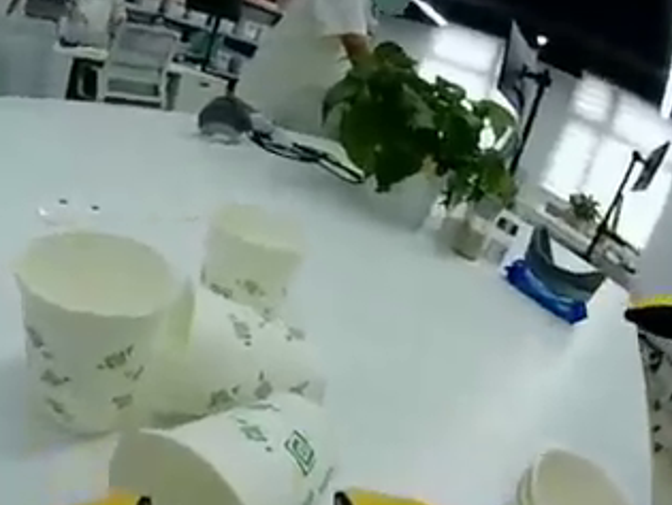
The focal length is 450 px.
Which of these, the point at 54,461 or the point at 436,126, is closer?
the point at 54,461

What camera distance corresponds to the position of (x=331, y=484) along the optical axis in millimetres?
229

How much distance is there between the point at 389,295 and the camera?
50.7 cm

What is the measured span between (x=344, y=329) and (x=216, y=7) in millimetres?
4153

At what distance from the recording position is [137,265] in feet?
0.63

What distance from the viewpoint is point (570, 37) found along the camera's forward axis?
13.935 feet

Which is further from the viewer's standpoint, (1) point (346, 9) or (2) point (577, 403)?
(1) point (346, 9)

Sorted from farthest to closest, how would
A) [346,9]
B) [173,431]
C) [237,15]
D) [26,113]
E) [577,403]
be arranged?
[237,15]
[346,9]
[26,113]
[577,403]
[173,431]

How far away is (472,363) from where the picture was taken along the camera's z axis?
1.439ft

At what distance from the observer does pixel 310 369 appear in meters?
0.24

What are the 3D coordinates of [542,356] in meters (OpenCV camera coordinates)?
(0.278, 0.128, 0.539)

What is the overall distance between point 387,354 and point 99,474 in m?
0.27

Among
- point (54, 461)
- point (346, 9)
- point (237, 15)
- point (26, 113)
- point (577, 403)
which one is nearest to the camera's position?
point (54, 461)

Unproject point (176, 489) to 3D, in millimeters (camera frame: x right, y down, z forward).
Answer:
(-52, 82, 133)

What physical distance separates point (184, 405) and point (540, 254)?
738mm

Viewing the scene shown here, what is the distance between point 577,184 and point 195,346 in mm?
5917

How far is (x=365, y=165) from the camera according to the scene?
0.81m

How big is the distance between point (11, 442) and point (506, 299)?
0.69 meters

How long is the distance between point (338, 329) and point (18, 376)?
0.26 meters

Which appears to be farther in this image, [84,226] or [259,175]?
[259,175]

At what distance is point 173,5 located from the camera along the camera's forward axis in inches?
187.33

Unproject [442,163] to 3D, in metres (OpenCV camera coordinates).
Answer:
(0.196, -0.160, 0.788)

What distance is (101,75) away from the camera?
8.118ft
